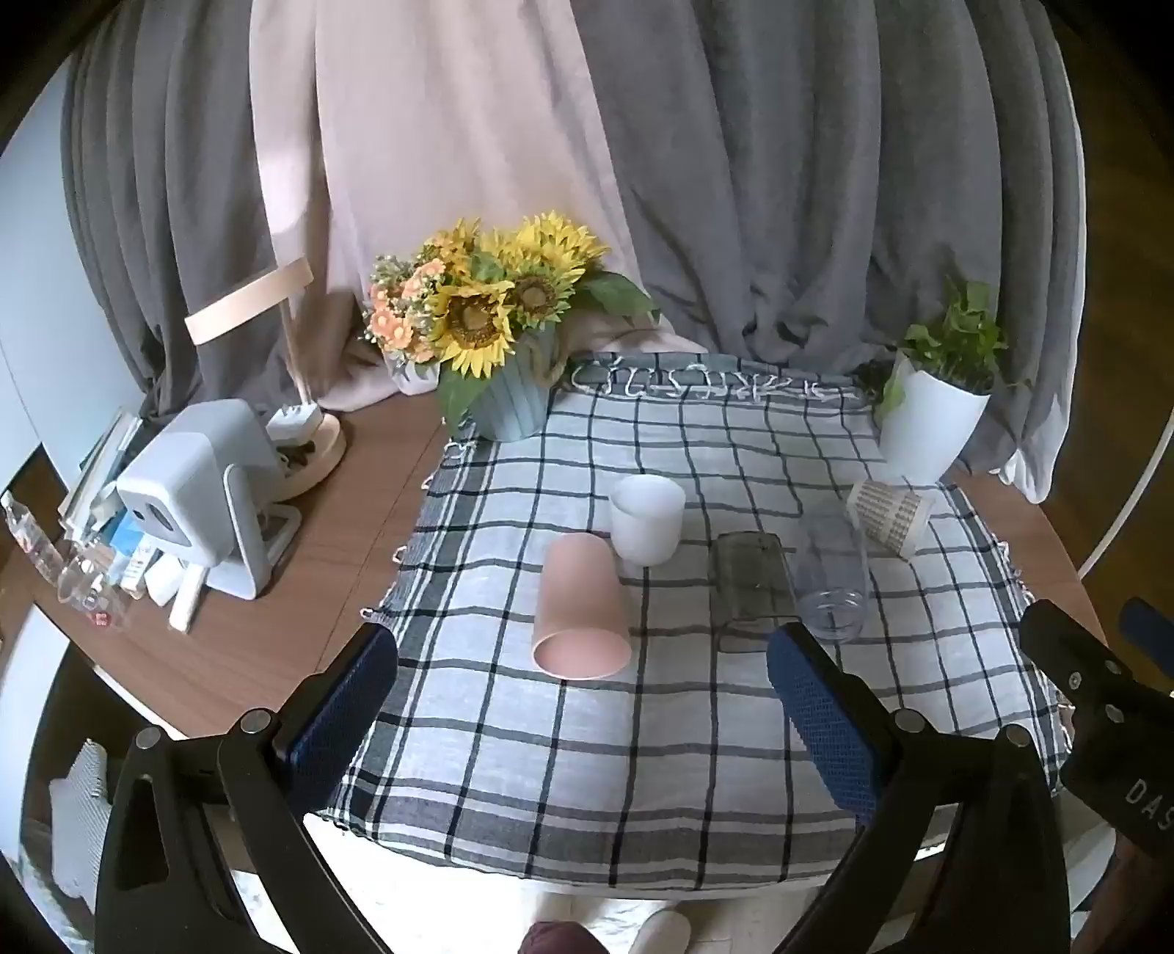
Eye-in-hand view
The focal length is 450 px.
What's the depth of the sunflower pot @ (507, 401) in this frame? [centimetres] 52.5 cm
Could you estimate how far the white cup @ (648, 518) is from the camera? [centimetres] 37.1 cm
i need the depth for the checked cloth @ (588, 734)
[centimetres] 30.5 cm
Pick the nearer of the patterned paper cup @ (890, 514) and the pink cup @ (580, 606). the pink cup
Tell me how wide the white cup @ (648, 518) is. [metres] 0.062 m
